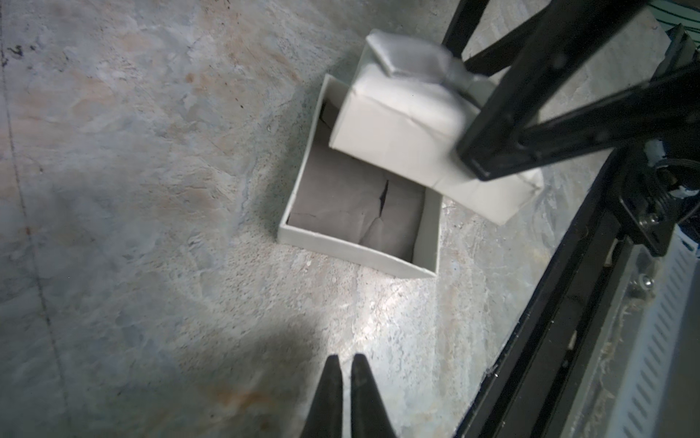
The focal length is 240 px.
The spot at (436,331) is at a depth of 0.142 metres.
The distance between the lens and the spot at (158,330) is 0.102 metres.
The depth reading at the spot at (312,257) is 0.128 metres.
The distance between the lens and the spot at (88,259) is 0.100 metres.
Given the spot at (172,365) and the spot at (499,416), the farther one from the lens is the spot at (499,416).
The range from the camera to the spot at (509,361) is 0.152 metres.
